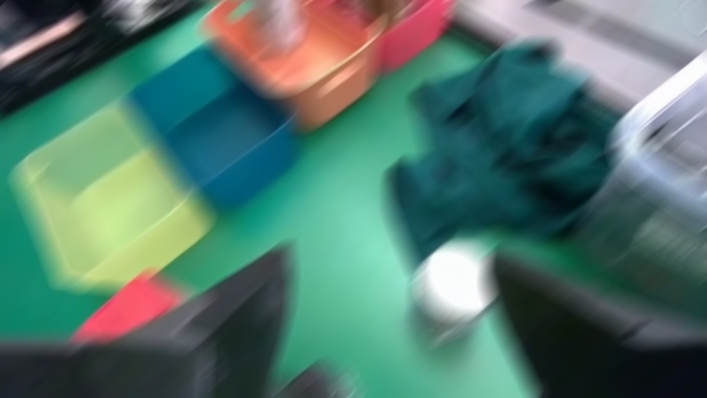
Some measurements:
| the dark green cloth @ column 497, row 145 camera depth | 34 centimetres |
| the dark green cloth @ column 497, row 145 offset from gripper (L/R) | right by 12 centimetres |
